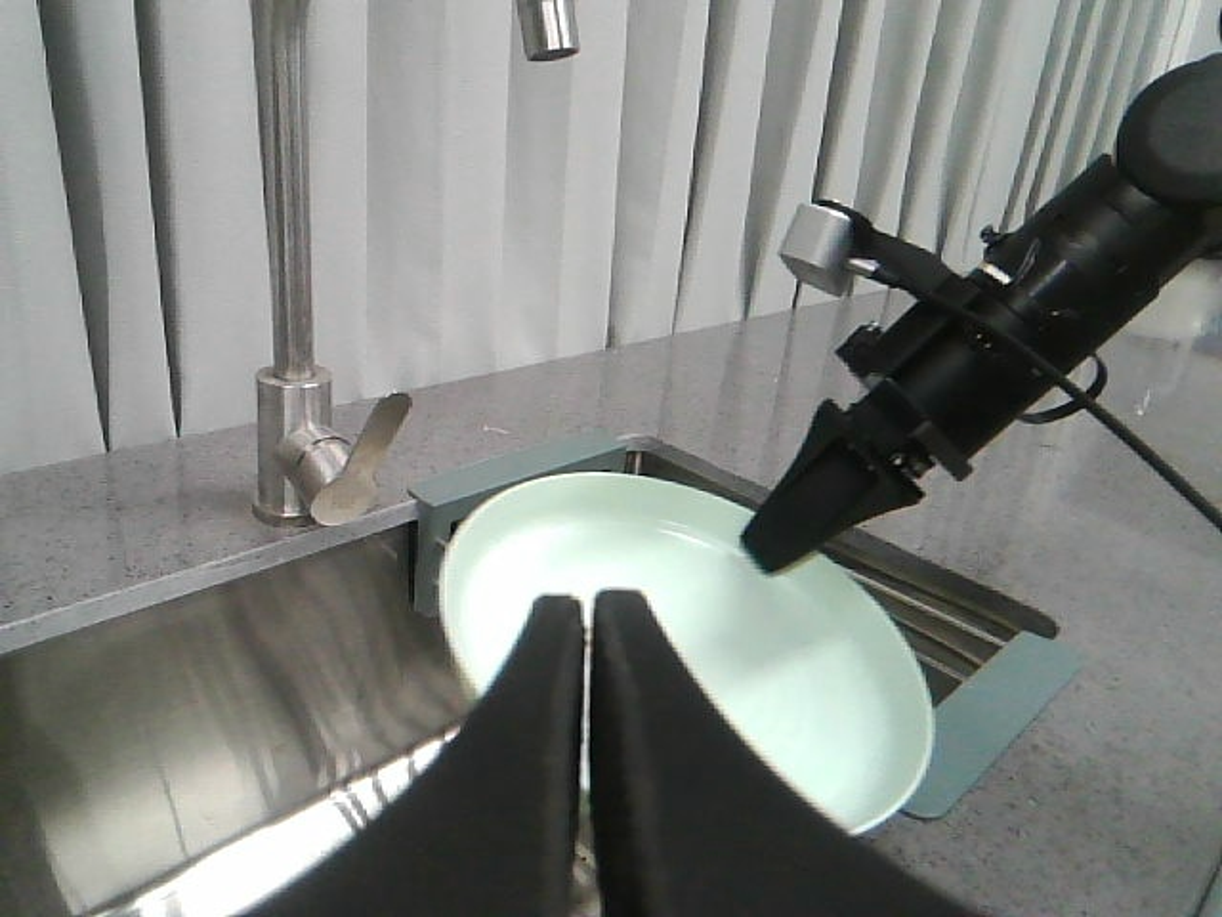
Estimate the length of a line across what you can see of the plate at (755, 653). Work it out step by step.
Actual span ≈ 18.5 cm
Opposite edges: (451, 541), (935, 719)
Span in pixels = √((935 − 451)² + (719 − 541)²) = 516 px
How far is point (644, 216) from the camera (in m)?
0.95
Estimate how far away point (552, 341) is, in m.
0.94
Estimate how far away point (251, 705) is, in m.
0.58
